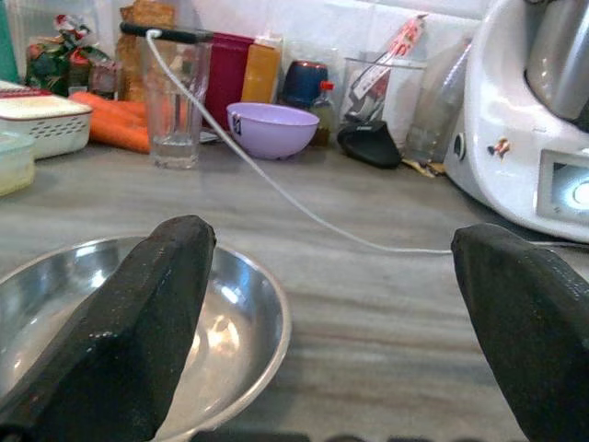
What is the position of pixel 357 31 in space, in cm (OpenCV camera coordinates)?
(11.2, -32.5, 65.6)

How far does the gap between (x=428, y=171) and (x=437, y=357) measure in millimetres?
437

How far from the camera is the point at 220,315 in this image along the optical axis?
215 mm

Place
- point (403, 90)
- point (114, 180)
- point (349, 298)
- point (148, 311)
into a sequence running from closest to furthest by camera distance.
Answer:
1. point (148, 311)
2. point (349, 298)
3. point (114, 180)
4. point (403, 90)

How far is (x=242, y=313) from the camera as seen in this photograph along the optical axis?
8.39 inches

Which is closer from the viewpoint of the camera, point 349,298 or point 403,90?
point 349,298

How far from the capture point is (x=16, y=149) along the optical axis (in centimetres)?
32.9

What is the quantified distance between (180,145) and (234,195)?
10.8 cm

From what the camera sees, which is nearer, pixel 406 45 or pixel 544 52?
pixel 544 52

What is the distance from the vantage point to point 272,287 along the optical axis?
216 millimetres

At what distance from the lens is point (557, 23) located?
0.45 m

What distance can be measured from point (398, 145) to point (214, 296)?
1.669 feet

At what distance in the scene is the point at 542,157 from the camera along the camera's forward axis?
0.42m

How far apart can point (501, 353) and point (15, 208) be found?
370 mm

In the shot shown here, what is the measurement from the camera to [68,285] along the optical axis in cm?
21.4

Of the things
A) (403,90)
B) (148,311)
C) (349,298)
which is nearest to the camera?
(148,311)

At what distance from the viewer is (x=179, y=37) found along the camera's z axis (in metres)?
0.37

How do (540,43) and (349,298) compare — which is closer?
(349,298)

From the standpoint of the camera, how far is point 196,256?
87mm

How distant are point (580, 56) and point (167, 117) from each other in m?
0.48

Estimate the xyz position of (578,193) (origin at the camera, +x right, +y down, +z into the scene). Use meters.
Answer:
(0.313, -0.023, 0.407)

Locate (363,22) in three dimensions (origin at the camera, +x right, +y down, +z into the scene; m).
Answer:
(0.122, -0.337, 0.649)

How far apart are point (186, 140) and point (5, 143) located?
0.18 m
